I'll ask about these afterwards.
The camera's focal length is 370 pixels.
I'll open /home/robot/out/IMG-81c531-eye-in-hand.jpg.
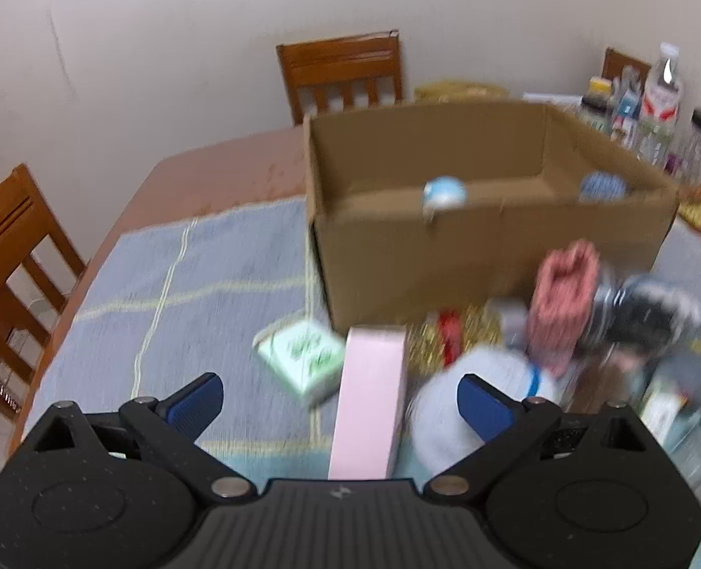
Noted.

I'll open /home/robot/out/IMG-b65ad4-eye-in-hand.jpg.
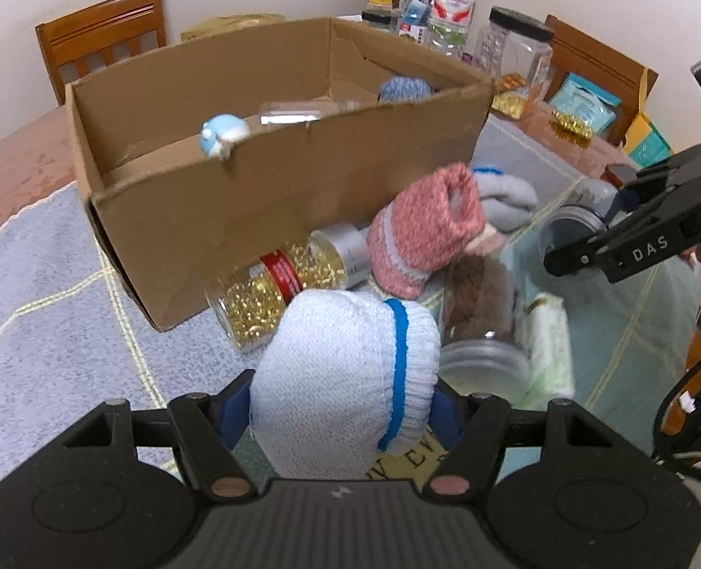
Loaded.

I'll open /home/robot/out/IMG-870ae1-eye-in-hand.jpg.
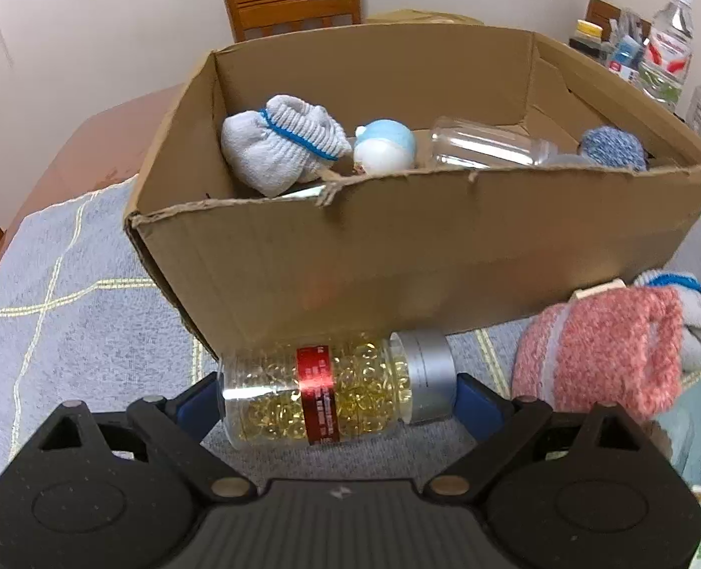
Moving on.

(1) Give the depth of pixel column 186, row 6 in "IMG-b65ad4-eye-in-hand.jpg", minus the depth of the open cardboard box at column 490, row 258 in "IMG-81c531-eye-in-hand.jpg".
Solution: 63 cm.
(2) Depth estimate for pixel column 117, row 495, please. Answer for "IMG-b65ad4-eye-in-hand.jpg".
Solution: ~5 cm.
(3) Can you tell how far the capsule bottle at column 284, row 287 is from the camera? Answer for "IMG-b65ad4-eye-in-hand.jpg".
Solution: ~19 cm.
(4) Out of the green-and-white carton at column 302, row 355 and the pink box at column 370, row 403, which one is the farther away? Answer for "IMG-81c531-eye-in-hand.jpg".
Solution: The green-and-white carton.
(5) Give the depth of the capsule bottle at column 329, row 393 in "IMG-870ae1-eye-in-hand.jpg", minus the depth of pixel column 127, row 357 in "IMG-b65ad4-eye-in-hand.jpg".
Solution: -7 cm.
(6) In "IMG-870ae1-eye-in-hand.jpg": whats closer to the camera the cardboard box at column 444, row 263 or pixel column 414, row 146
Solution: The cardboard box at column 444, row 263.
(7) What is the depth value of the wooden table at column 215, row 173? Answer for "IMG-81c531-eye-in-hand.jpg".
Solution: ~55 cm.
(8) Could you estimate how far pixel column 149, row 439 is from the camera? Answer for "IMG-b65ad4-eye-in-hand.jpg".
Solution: ~8 cm.
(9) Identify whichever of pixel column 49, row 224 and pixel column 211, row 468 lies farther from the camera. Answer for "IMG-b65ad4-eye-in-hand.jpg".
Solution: Pixel column 49, row 224.
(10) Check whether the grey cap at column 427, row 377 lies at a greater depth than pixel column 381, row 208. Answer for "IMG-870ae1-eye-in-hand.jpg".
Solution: Yes.
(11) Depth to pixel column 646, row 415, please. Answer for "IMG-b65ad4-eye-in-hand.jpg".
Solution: ~19 cm.
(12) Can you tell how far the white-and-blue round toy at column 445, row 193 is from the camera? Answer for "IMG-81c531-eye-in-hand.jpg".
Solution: ~33 cm.
